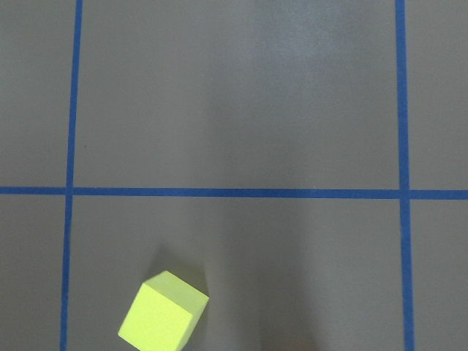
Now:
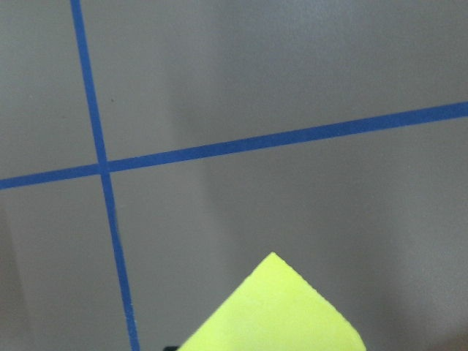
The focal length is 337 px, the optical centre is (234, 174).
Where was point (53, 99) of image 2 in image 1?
[41, 133]
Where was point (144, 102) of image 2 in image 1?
[108, 148]
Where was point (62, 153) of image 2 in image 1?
[39, 174]
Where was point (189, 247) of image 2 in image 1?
[121, 258]
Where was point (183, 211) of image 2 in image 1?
[121, 231]
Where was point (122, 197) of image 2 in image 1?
[78, 214]
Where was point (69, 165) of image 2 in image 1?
[42, 184]
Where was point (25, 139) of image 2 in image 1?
[12, 158]
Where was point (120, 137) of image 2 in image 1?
[86, 170]
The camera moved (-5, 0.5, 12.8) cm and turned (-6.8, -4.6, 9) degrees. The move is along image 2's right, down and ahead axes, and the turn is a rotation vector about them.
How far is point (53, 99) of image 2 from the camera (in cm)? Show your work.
Same point in image 1: (41, 133)
Lens distortion: small
With the camera's turn undone = (41, 133) rotated by (6.8, 4.6, -9) degrees = (66, 123)
Shift in y = 123 − 99 = 24 px
Pixels from centre = 123 − 174 = -51 px
Depth = (focal length × move down − pixels from centre × move ahead) / shift = (337 × 0.5 − (-51) × 12.8) / 24 = (168.5 − (-652.8)) / 24 = 821.3 / 24 = 34.2 cm
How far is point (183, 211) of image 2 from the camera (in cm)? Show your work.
Same point in image 1: (121, 231)
Lens distortion: small
With the camera's turn undone = (121, 231) rotated by (6.8, 4.6, -9) degrees = (159, 204)
Shift in x = 159 − 183 = -24 px
Pixels from centre = 159 − 234 = -75 px
Depth = (focal length × move right − pixels from centre × move ahead) / shift = (337 × (-5) − (-75) × 12.8) / (-24) = (-1685 − (-960)) / (-24) = -725 / (-24) = 30.2 cm
